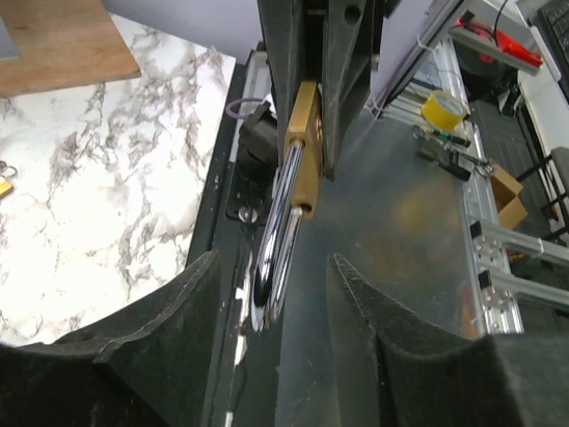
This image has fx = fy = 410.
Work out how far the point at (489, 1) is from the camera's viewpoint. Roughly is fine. Close to 27 inches.
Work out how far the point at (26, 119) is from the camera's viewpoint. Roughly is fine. Close to 24 inches.
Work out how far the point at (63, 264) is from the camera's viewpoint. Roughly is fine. Close to 21 inches.
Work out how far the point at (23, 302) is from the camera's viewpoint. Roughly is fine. Close to 19 inches.
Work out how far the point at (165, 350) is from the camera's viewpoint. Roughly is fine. Close to 3 inches.
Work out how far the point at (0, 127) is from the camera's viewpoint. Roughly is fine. Close to 23 inches.
